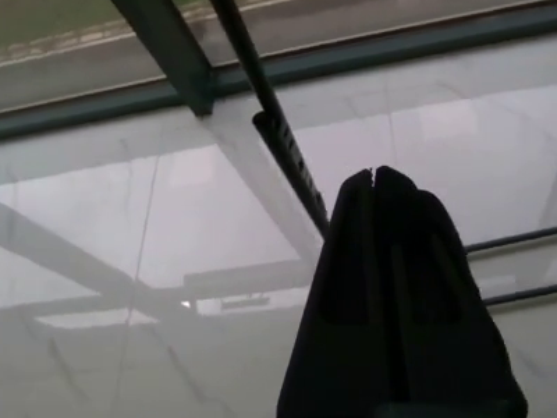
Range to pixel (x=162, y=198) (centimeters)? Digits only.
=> 149.3
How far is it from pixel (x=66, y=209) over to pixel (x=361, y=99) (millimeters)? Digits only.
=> 1039
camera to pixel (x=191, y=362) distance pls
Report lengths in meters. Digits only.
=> 1.205
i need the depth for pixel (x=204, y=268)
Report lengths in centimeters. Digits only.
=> 132.7
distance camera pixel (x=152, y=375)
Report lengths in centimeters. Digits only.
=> 122.1
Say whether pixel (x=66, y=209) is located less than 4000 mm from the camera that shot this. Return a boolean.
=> True
